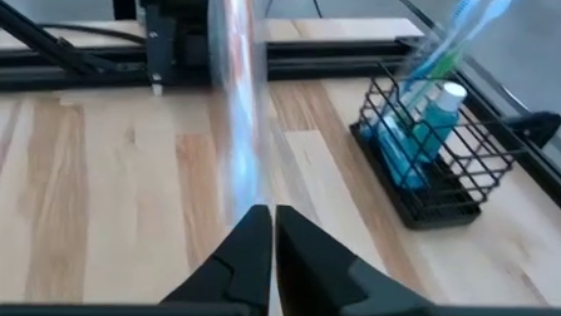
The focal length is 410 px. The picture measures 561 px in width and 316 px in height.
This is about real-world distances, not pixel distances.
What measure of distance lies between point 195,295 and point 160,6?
0.478 metres

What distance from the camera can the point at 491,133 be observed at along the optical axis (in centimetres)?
55.6

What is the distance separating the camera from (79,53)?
469 millimetres

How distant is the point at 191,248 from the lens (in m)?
0.361

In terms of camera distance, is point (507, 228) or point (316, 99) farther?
point (316, 99)

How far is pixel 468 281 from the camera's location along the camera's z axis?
0.387 metres

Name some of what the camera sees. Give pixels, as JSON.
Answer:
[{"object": "black wire basket", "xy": [434, 143]}]

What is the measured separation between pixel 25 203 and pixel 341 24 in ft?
1.857

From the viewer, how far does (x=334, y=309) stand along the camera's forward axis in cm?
6.0

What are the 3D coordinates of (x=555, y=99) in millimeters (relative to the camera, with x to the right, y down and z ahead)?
(1513, -326, 2414)

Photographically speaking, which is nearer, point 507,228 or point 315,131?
point 507,228

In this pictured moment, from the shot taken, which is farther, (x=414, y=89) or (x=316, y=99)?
(x=316, y=99)

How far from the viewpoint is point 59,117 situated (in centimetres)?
44.9

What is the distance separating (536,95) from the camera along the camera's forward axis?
7.901ft

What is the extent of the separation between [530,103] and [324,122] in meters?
2.250

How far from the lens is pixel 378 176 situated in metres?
0.460

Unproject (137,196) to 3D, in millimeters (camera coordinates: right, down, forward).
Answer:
(-143, 38, 390)

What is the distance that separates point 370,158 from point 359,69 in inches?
7.03
